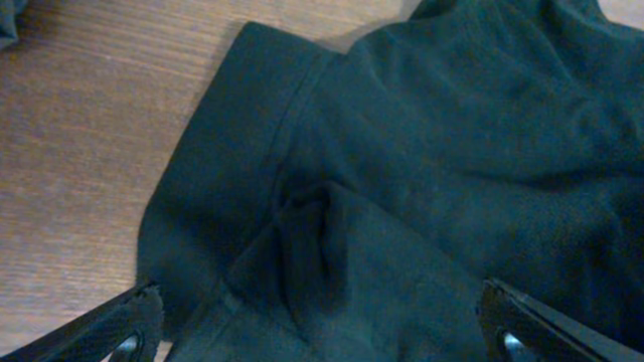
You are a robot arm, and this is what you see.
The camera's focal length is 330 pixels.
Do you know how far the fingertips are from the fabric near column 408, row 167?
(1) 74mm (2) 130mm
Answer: (2) 130mm
